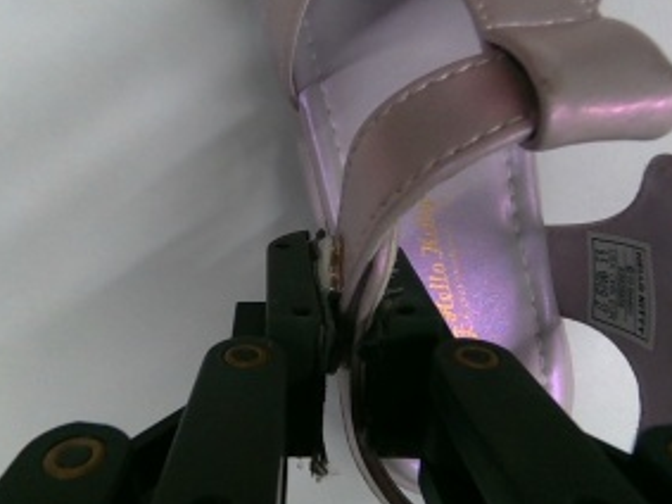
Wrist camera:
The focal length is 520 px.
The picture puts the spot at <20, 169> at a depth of 12.7cm.
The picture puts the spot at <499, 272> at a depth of 13.6cm.
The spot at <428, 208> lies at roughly 12.8cm from the camera.
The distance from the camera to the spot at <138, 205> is 13.2cm.
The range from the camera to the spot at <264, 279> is 13.8cm.
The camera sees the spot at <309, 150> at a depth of 12.7cm.
